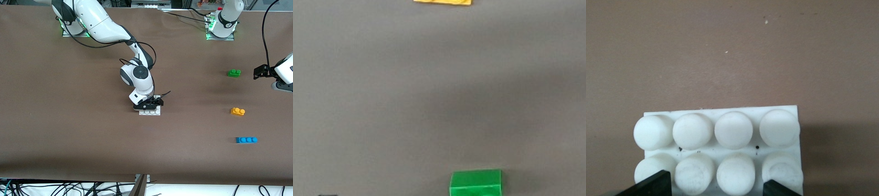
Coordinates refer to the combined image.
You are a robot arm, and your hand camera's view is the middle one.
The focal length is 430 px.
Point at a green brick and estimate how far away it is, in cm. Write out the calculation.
Location: (475, 193)
Edges: (449, 193), (502, 191)
Apparent size = sqrt((502 - 449)^2 + (193 - 191)^2) = 53 px
Physical size ≈ 6.4 cm
Depth = focal length * physical size / apparent size = 430 * 6.4 / 53 = 51.9 cm
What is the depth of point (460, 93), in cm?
52.6
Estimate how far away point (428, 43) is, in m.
0.51
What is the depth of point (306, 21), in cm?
50.4
